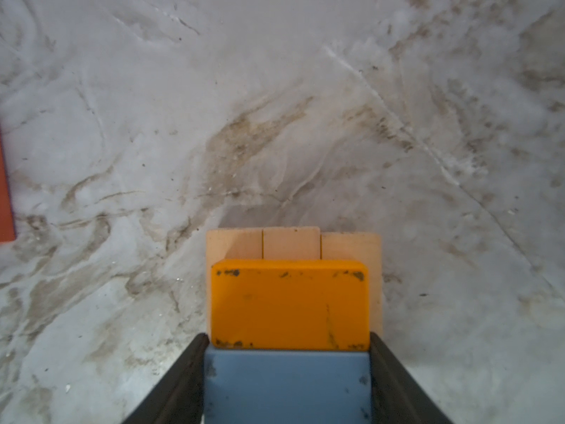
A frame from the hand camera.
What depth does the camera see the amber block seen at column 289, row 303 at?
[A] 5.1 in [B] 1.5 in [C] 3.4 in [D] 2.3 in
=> C
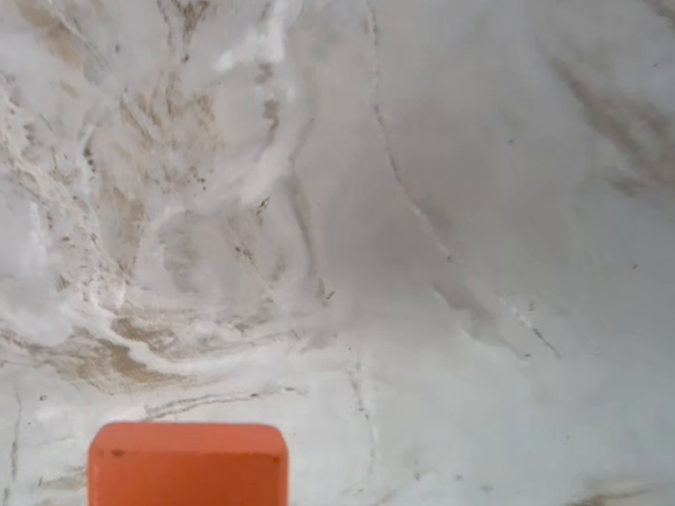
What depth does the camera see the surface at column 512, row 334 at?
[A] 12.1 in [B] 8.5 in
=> B
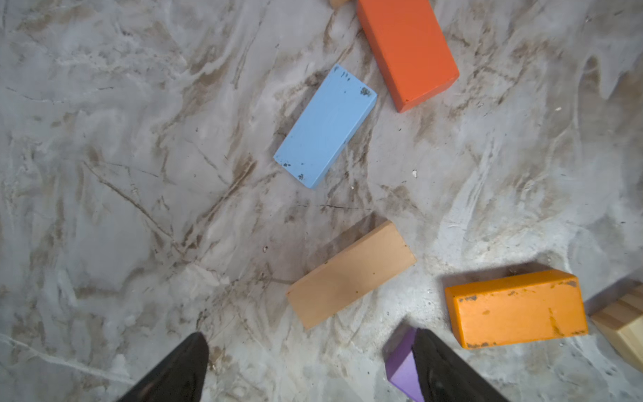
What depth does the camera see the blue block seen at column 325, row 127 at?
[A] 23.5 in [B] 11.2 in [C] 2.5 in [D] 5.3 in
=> D
